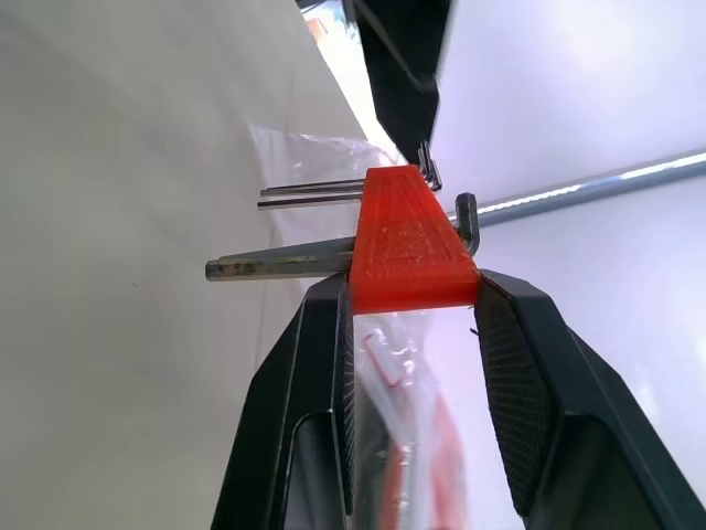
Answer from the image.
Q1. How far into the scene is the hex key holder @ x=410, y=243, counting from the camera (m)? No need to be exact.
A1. I'd estimate 0.10 meters.

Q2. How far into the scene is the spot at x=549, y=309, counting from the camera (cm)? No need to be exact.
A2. Close to 7 centimeters.

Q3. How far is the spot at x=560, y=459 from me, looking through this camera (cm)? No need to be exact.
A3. About 6 centimeters from the camera.

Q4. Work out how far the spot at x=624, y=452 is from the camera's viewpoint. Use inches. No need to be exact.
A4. 2 inches.

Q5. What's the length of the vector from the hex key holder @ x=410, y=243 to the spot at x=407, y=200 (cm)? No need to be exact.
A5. Best guess: 2 centimeters.

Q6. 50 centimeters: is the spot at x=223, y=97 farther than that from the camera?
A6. no

